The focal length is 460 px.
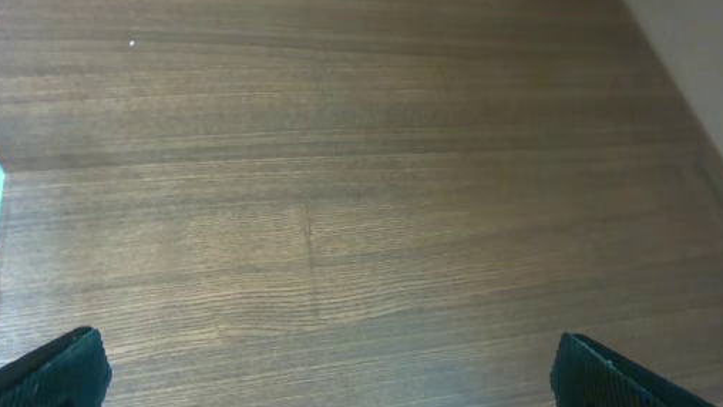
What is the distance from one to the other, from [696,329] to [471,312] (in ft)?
0.720

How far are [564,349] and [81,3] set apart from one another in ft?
1.594

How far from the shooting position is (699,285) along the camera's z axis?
461mm

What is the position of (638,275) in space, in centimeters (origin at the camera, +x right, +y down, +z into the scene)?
(25.5, 6.6, 44.7)

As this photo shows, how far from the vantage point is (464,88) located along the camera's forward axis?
48.7 centimetres

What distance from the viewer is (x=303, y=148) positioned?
40.7 centimetres

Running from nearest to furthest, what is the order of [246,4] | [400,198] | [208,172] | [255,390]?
[255,390] → [208,172] → [400,198] → [246,4]

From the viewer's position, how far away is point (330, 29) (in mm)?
473

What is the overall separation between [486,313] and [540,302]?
0.054 meters

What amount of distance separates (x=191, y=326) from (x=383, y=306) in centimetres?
14.5

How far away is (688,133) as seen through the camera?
54.9 cm

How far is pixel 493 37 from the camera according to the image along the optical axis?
1.743 ft

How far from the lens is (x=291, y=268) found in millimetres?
360

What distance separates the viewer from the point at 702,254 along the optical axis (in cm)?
47.9

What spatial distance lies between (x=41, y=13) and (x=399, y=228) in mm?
377

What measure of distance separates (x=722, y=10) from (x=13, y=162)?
2.404 feet

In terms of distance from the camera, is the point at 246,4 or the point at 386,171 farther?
the point at 246,4

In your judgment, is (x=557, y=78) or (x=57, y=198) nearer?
(x=57, y=198)

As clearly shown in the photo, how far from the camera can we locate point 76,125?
0.359 meters

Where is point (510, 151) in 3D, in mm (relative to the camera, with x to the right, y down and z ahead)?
(147, -52, 468)

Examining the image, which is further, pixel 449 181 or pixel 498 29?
pixel 498 29

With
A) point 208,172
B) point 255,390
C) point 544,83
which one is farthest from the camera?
point 544,83

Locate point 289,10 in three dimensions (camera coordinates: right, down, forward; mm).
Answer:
(-75, -201, 469)
